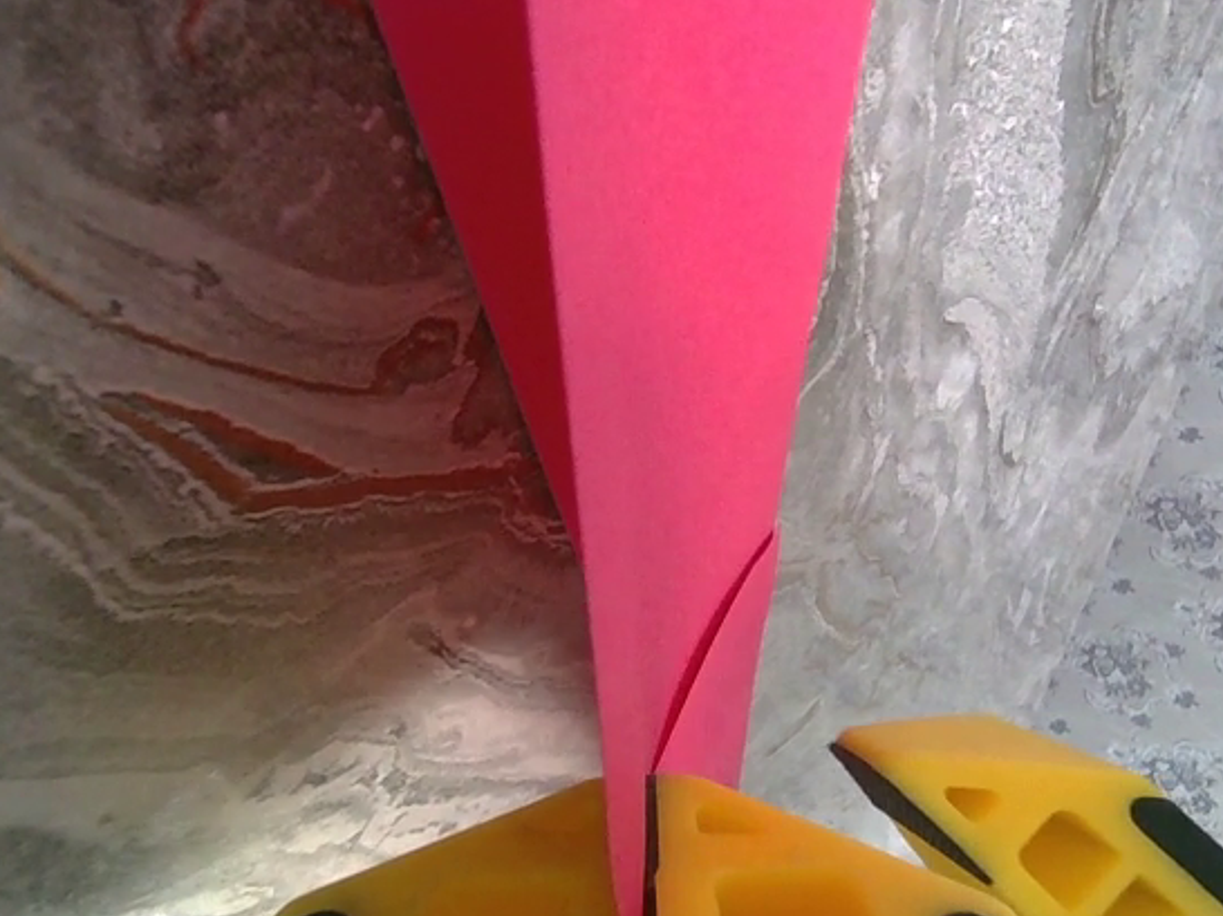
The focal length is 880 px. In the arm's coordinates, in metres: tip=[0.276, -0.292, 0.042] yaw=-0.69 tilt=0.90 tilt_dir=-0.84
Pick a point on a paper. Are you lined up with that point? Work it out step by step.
Paper: at (632, 122)
Spot straight below the gripper: (458, 698)
Error right in the image ≈ 0.025 m
Error up in the image ≈ 0.064 m
Image right, in the arm's axes = (cos(yaw), sin(yaw)) = (cos(-0.69), sin(-0.69)) = (0.771, -0.637)
Image up, in the arm's axes = (-sin(yaw), cos(yaw)) = (0.637, 0.771)
Move = error right × image right + error up × image up = 0.025 × (0.771, -0.637) + 0.064 × (0.637, 0.771) = (0.060, 0.033) m
Goal = tip + move = (0.276, -0.292) + (0.060, 0.033) = (0.336, -0.259) m
Distance to move = √(0.060² + 0.033²) = 0.068 m
Lined up (within 0.02 m)? 0.068 ≥ 0.02, so no
